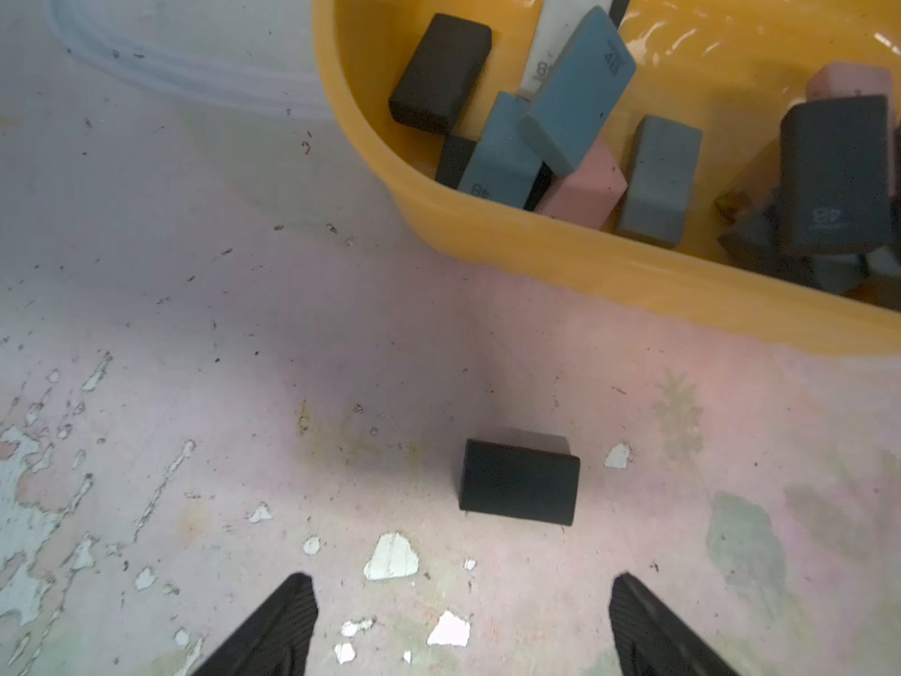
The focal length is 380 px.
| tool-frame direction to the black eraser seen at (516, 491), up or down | Down |
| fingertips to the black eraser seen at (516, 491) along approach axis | 4.5 centimeters |
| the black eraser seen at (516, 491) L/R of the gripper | Right |
